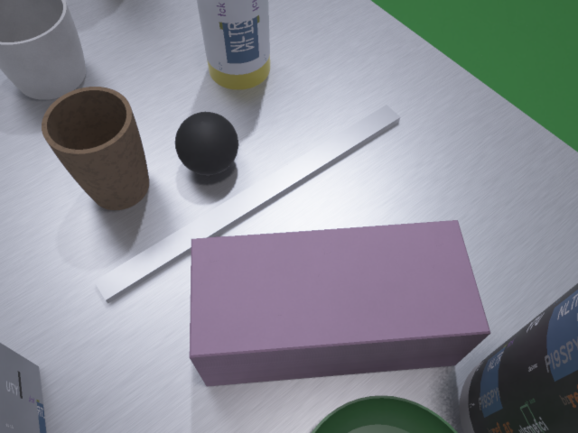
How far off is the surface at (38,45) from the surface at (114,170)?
0.113 m.
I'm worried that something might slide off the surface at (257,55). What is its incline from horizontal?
90 degrees.
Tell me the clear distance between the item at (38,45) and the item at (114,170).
0.066 m.
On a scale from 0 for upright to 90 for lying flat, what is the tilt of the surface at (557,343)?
0 degrees.
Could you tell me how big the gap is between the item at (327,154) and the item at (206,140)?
0.018 m.
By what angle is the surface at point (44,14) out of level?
86 degrees.
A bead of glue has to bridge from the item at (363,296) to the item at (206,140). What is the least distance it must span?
0.068 m.
